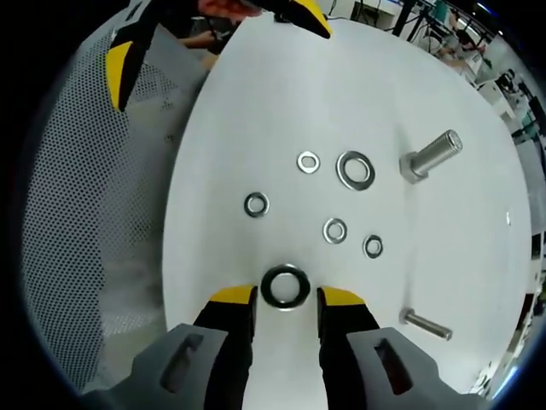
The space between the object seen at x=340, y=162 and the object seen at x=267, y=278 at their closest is 75 millimeters.
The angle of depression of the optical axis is 77 deg.
